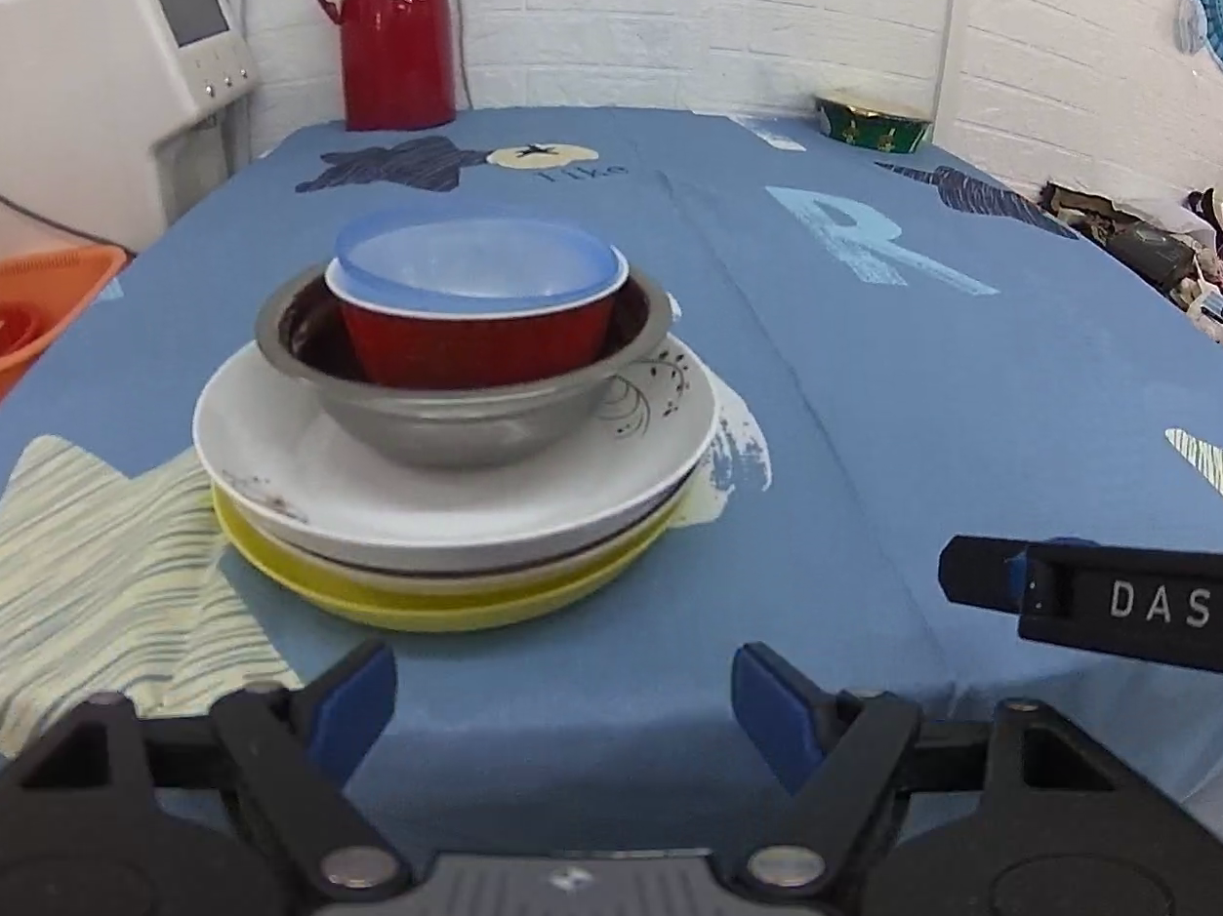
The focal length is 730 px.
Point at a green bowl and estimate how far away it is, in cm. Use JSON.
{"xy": [882, 131], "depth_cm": 75.6}
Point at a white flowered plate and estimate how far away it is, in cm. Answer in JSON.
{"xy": [312, 487], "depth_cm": 23.6}
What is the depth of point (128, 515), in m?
0.25
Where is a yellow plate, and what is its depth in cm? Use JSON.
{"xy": [394, 611], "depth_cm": 19.8}
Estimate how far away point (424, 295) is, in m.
0.22
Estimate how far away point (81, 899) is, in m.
0.05
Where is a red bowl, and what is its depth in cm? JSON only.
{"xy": [399, 350], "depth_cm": 22.1}
